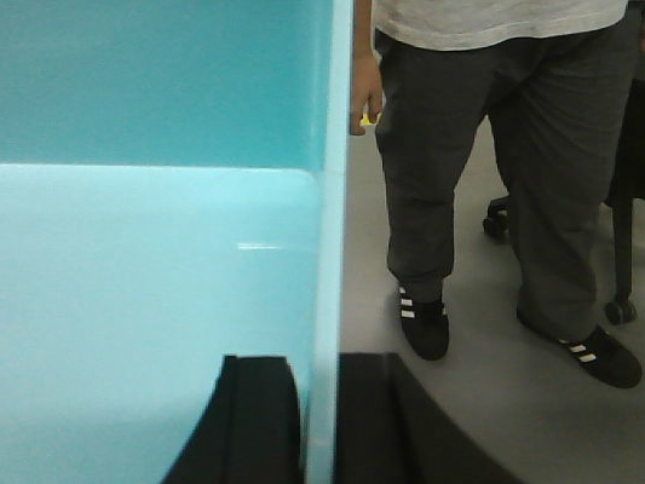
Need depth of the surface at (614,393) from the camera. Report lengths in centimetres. 130.9 cm
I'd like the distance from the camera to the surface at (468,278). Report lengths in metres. 1.566 m
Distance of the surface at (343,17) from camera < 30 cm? yes
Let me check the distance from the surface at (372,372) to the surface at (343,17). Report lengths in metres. 0.074 m
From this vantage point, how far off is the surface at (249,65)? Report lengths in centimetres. 23.6 cm
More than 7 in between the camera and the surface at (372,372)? no
